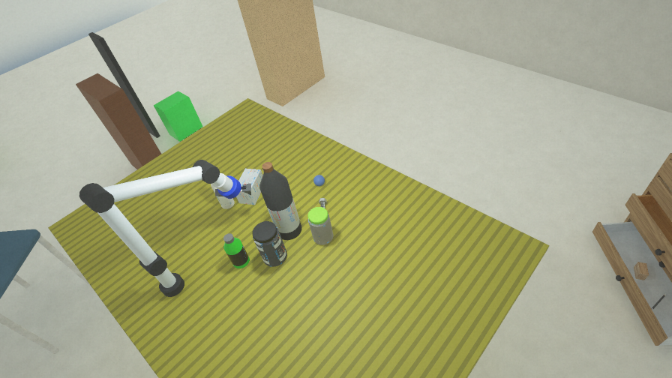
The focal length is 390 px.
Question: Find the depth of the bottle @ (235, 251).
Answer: 1.21 m.

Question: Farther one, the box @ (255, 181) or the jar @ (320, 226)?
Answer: The box.

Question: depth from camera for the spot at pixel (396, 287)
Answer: 1.16 m.

